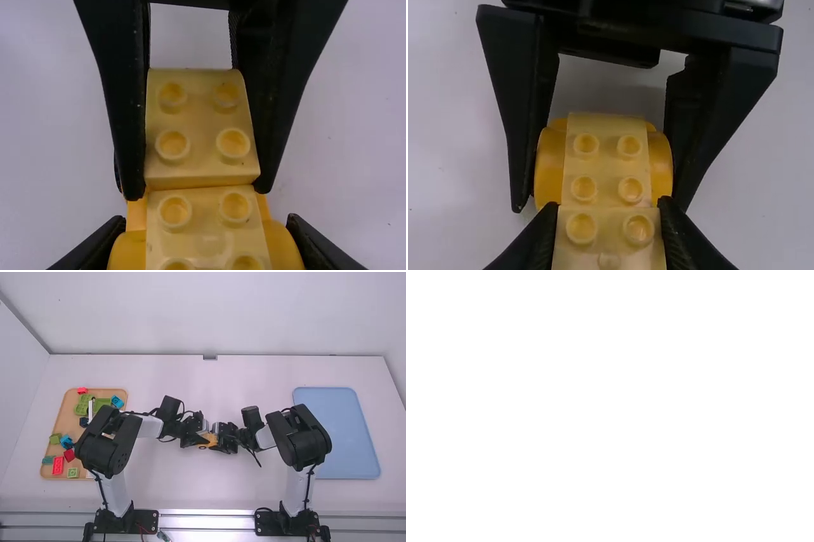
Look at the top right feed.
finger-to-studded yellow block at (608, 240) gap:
1.3 cm
